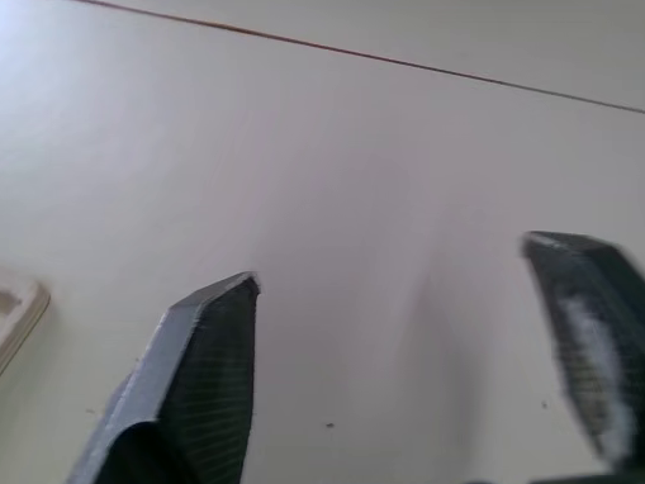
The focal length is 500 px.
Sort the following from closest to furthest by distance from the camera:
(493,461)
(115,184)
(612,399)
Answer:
(612,399)
(493,461)
(115,184)

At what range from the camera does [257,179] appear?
16.7 centimetres

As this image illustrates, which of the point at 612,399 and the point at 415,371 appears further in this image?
the point at 415,371

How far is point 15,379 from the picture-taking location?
0.434 ft

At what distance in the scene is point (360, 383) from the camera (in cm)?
12.7

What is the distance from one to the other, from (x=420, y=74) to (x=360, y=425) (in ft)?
0.46

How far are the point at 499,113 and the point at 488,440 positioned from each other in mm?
121

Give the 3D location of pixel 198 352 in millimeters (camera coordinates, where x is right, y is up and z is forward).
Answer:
(-18, -16, 71)

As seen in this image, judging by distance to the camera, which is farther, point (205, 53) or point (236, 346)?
point (205, 53)

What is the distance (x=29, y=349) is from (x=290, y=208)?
0.08 meters

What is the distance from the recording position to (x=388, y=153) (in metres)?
0.17

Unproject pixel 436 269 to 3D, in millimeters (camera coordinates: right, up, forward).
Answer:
(34, -8, 147)

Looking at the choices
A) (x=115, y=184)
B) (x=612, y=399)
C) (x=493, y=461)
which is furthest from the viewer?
(x=115, y=184)

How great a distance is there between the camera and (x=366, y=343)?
0.437ft

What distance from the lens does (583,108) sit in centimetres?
19.0

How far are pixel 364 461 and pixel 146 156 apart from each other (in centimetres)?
12.3

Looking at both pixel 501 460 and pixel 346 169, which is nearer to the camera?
pixel 501 460

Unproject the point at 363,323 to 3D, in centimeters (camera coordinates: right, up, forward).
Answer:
(1.1, -2.3, 13.6)

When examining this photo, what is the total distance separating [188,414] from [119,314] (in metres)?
0.09

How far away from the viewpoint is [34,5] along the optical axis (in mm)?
224

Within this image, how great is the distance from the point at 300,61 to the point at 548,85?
0.326 feet

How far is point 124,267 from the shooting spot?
151 millimetres

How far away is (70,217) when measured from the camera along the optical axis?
161 millimetres
